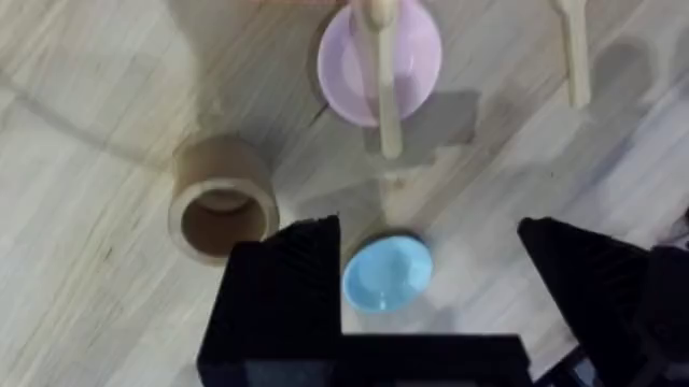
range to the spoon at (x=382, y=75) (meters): 0.248
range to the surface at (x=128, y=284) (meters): 0.278
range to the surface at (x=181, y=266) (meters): 0.282
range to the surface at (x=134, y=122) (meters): 0.228
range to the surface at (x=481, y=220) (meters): 0.338
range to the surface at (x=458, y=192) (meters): 0.317
